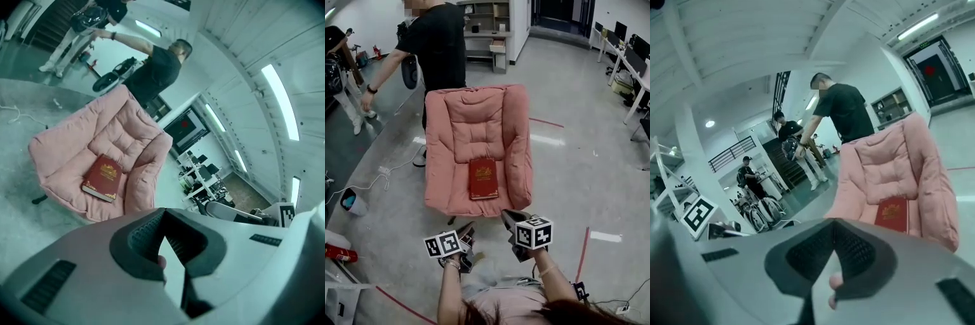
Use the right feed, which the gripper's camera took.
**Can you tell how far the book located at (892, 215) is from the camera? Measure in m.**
About 0.4 m.

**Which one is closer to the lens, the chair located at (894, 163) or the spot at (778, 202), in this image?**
The chair located at (894, 163).

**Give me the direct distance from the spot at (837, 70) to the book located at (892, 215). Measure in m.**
About 3.7 m.

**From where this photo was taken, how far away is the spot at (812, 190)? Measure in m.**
About 2.3 m.

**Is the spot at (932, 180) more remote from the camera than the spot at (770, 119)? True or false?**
False.

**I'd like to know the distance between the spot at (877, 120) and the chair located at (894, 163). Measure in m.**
About 2.4 m.

